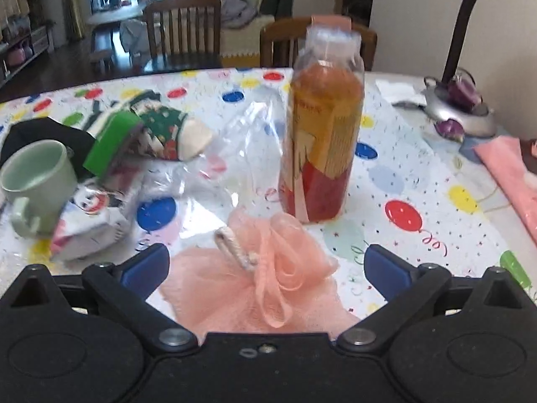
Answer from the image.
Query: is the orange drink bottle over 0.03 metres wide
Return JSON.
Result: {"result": true}
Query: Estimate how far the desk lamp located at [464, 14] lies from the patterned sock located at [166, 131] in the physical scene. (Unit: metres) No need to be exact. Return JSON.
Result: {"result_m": 0.56}
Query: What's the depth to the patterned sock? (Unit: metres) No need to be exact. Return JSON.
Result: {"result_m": 0.37}
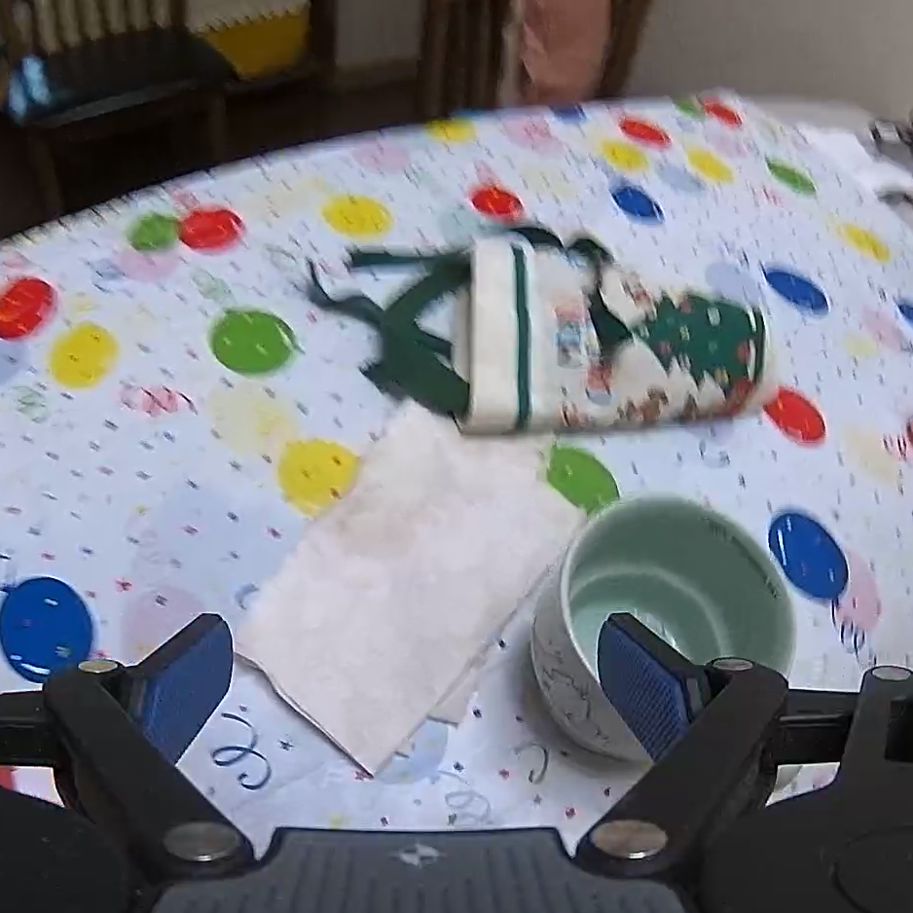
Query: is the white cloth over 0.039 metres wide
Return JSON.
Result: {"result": true}
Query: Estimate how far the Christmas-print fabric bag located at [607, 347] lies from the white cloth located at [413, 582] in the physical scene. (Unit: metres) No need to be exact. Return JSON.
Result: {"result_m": 0.14}
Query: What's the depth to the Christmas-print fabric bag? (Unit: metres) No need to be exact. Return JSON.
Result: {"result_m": 0.33}
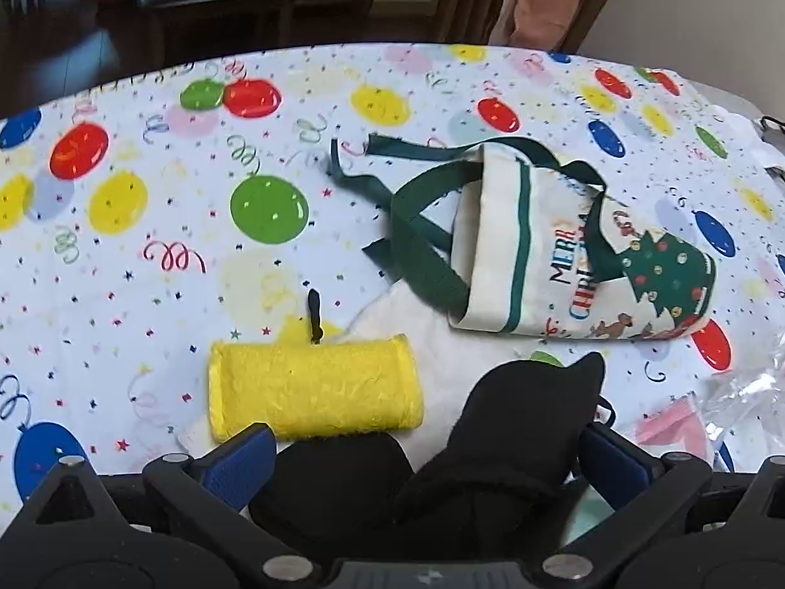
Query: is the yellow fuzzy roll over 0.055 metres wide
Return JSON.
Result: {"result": false}
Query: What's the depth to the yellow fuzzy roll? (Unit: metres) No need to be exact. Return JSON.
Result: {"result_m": 0.18}
